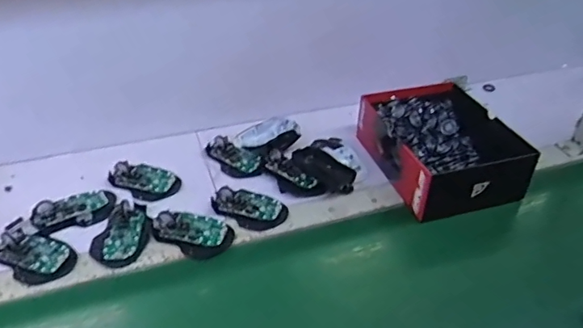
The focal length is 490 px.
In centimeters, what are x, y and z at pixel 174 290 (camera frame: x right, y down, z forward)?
(-15.1, 16.4, 63.2)

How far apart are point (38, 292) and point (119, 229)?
0.416 feet

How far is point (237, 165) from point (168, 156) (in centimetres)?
12.5

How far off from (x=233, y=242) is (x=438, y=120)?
0.43 metres

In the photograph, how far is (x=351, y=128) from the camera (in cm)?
92.7

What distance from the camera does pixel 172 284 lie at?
0.63 metres

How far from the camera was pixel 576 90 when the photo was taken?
1102 mm

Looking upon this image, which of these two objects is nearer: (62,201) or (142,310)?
(142,310)

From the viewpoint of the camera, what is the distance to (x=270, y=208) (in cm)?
72.6

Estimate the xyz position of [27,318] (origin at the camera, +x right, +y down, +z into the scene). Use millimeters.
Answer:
(-316, 185, 583)

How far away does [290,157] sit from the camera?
814 millimetres

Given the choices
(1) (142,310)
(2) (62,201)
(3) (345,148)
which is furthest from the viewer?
(3) (345,148)

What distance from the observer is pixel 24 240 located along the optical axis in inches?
25.92

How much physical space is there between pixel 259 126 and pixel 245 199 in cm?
17.8

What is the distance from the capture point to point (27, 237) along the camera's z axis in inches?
26.12

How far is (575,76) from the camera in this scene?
109.3 cm

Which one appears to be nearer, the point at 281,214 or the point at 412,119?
the point at 281,214

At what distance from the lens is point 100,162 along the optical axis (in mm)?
822

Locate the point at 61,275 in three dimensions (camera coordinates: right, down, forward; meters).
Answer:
(-0.295, 0.143, 0.627)

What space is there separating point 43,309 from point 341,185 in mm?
438

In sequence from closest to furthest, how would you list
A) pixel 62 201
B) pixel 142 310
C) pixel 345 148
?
1. pixel 142 310
2. pixel 62 201
3. pixel 345 148

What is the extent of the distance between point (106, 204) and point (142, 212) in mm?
64

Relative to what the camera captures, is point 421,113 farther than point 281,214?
Yes
